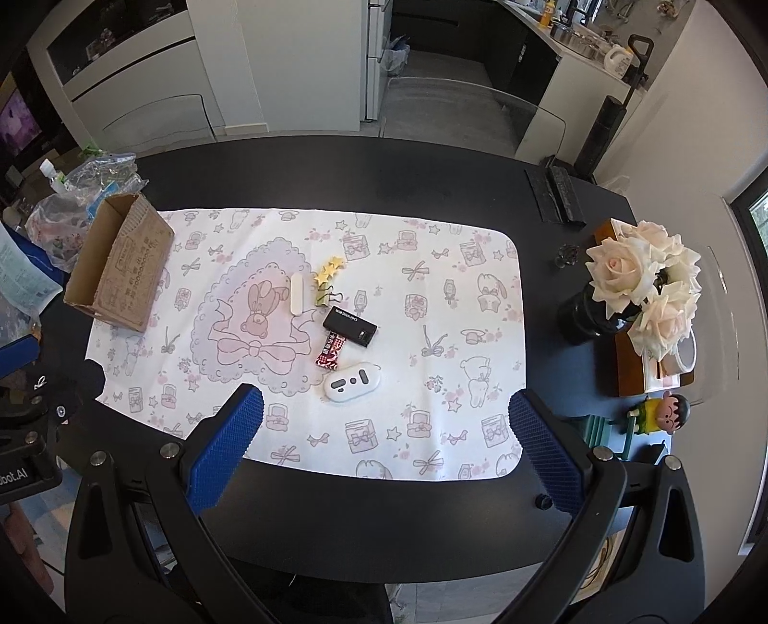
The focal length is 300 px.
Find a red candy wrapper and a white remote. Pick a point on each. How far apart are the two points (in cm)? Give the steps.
Red candy wrapper: at (329, 355), depth ≈ 38.0 cm
White remote: at (352, 383), depth ≈ 36.8 cm
Offset across the image ≈ 4.5 cm
Depth offset = 38.0 - 36.8 = 1.2 cm
Distance = sqrt(offset across the image^2 + depth offset^2) = sqrt(4.5^2 + 1.2^2) = 4.7 cm
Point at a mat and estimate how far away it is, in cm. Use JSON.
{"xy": [432, 307], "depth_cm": 42.4}
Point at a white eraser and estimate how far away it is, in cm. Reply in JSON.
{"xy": [298, 294], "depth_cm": 41.1}
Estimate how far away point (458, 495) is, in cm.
33.5
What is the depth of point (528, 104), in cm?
49.8
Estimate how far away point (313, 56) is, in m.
1.073
